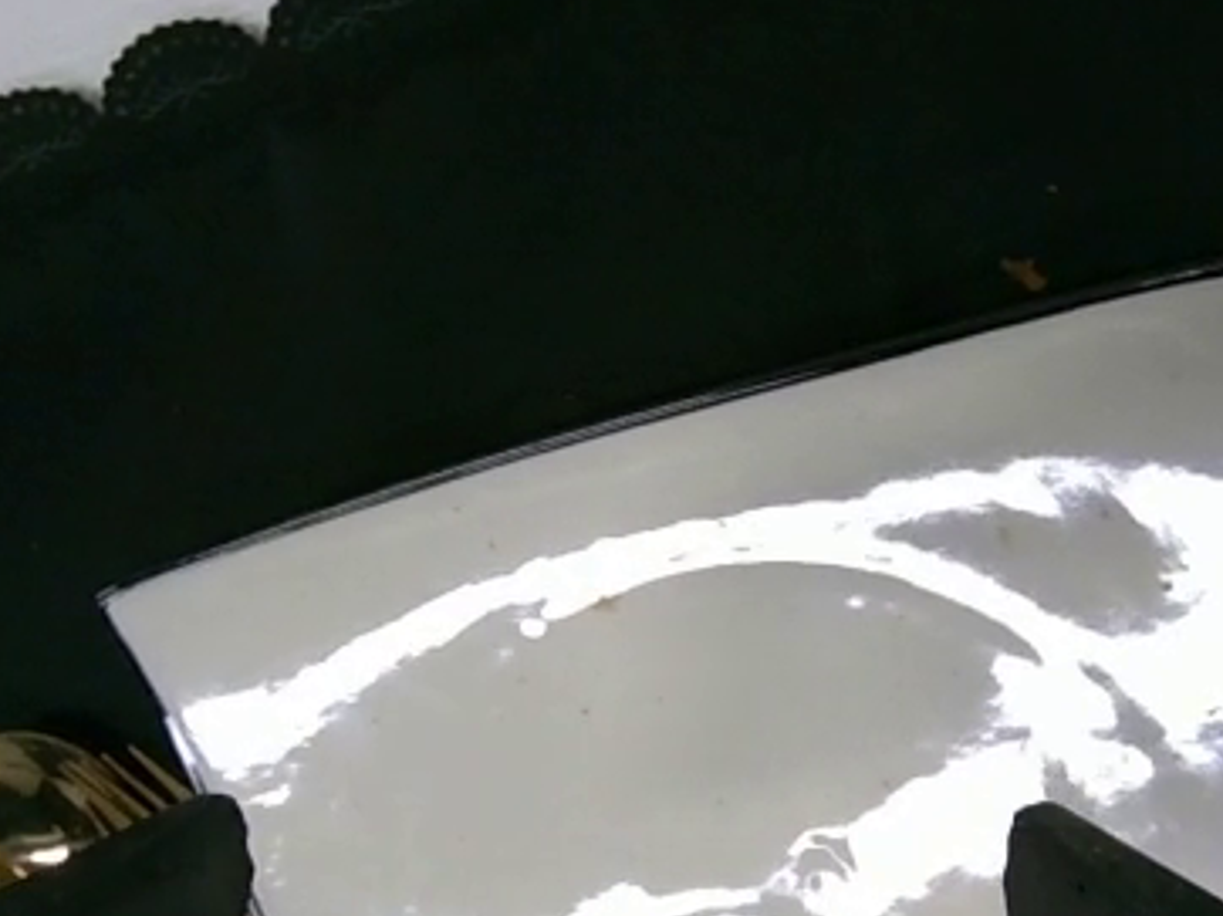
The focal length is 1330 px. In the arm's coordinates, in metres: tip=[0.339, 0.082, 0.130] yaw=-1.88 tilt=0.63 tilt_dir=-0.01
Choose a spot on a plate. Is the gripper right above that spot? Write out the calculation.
Plate: at (744, 738)
Where the gripper would land: (760, 620)
Error right in the image ≈ -0.003 m
Error up in the image ≈ -0.023 m
Image right, in the arm's axes = (cos(yaw), sin(yaw)) = (cos(-1.88), sin(-1.88)) = (-0.304, -0.953)
Image up, in the arm's axes = (-sin(yaw), cos(yaw)) = (0.953, -0.304)
Move = error right × image right + error up × image up = -0.003 × (-0.304, -0.953) + (-0.023) × (0.953, -0.304) = (-0.021, 0.010) m
Goal = tip + move = (0.339, 0.082) + (-0.021, 0.010) = (0.318, 0.092) m
Length of the move = √((-0.021)² + 0.010²) = 0.023 m
Lined up (within 0.02 m)? 0.023 ≥ 0.02, so no
